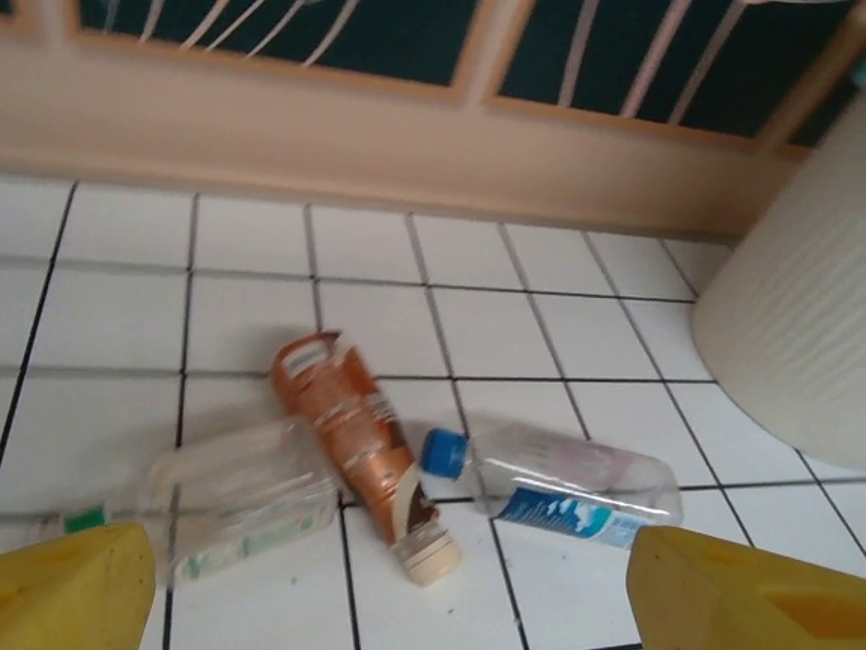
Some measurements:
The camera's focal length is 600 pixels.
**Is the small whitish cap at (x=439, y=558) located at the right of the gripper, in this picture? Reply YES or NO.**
YES

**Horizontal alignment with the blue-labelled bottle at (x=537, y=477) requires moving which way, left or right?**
right

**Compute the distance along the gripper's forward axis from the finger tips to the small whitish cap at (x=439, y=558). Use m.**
0.176 m

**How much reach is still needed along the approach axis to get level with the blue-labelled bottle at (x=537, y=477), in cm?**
23.7 cm

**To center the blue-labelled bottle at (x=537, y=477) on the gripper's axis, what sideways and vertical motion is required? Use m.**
right: 0.098 m; down: 0.180 m

